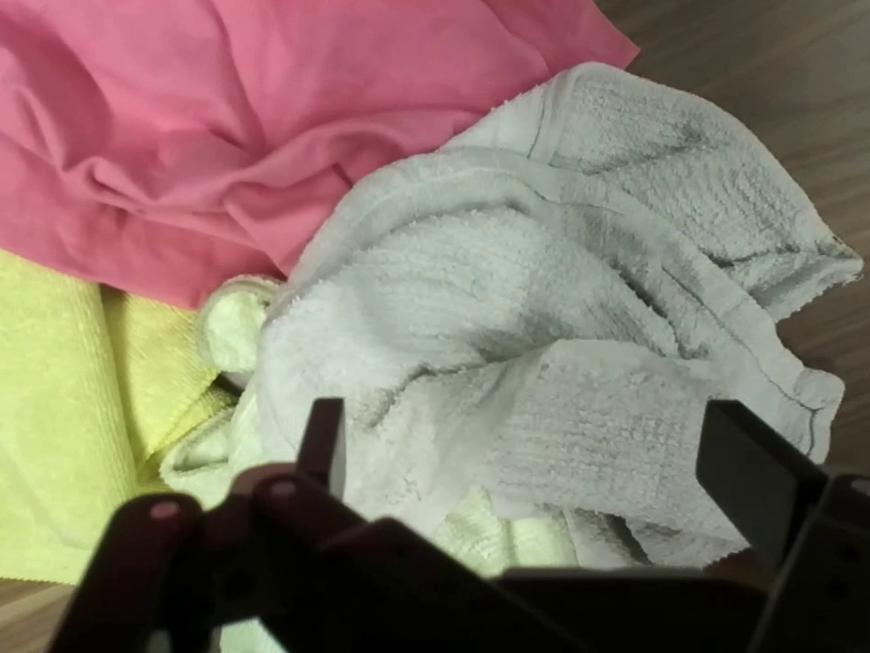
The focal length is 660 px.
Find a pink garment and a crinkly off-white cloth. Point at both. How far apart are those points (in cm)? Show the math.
Pink garment: at (145, 137), depth ≈ 23.5 cm
Crinkly off-white cloth: at (547, 279), depth ≈ 21.6 cm
Gap in the image plane ≈ 14.7 cm
Depth gap = 23.5 - 21.6 = 1.9 cm
Straight-line distance = √(gap in the image plane² + depth gap²) = √(14.7² + 1.9²) = 14.8 cm
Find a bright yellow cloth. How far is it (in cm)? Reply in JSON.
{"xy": [53, 382], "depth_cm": 24.8}
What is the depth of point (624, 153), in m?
0.261
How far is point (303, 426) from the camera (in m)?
0.236
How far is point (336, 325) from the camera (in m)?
0.218
